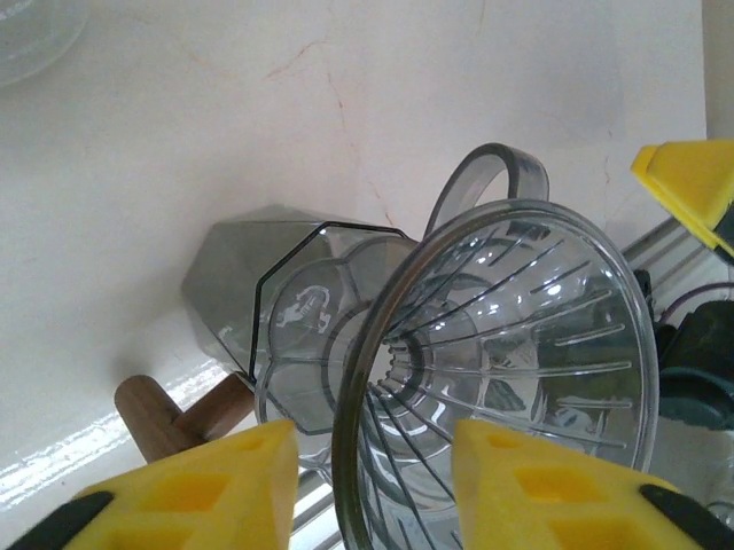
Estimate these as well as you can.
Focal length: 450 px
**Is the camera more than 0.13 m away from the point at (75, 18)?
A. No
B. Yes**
B

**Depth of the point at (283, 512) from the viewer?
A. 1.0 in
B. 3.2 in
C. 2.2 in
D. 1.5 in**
B

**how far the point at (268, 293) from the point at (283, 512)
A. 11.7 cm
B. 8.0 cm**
B

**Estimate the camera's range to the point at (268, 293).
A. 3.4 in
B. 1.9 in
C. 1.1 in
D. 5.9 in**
D

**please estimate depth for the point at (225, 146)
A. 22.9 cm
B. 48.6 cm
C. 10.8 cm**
A

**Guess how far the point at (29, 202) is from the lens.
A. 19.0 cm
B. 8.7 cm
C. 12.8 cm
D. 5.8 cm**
A

